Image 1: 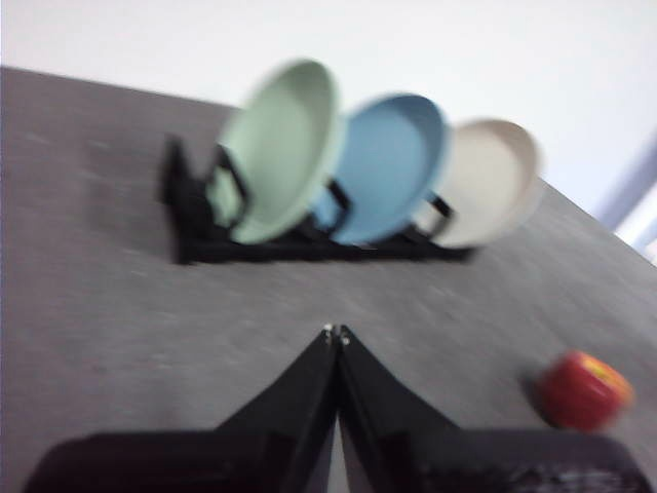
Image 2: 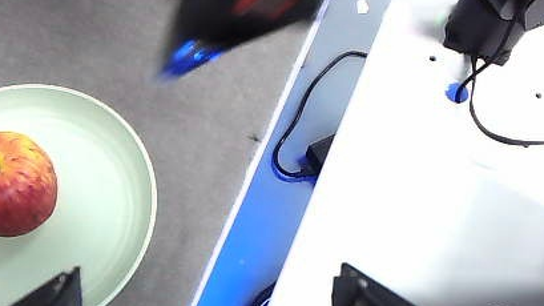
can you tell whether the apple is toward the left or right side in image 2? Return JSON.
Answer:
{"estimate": "left"}
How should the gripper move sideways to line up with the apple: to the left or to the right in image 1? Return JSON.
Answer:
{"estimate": "right"}
